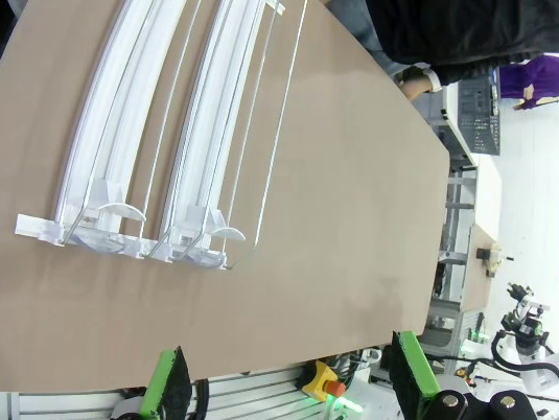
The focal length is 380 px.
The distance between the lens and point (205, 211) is 38.7 centimeters.
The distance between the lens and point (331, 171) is 62.7 centimeters.
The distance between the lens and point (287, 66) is 52.6 centimeters.
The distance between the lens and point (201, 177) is 41.6 centimeters.
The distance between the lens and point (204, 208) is 39.2 centimeters.
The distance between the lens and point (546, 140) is 329.2 centimeters.
